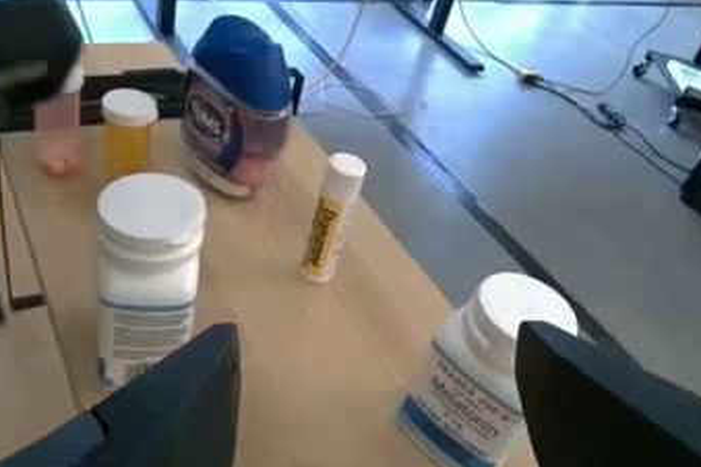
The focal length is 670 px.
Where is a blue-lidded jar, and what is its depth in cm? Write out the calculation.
Location: (236, 98)
Edges: (218, 190), (256, 23)
Apparent size = sqrt((256 - 218)^2 + (190 - 23)^2) = 171 px
True size ≈ 9.5 cm
Depth = focal length * true size / apparent size = 670 * 9.5 / 171 = 37.2 cm
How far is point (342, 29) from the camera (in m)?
3.111
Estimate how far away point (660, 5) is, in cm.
452.8
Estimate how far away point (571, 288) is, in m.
2.017
